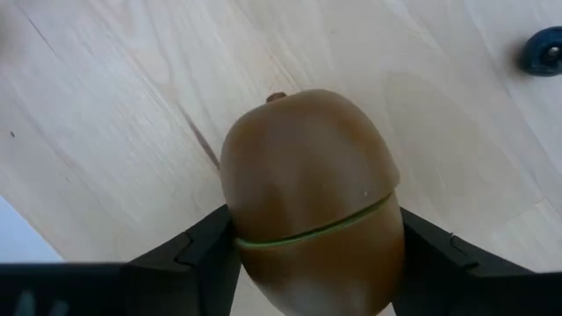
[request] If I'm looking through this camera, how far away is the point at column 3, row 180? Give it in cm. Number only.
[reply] 12.1
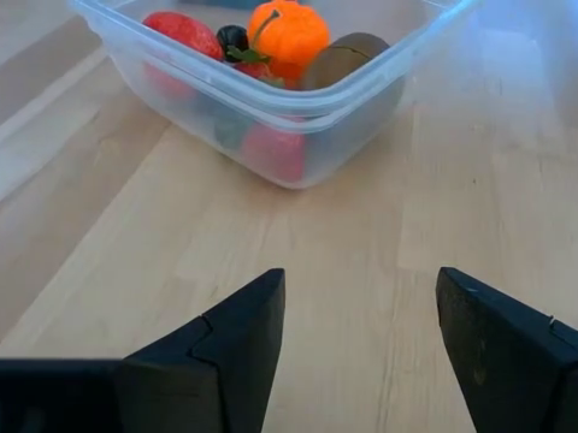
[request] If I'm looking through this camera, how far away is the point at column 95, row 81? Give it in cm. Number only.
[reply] 27.2
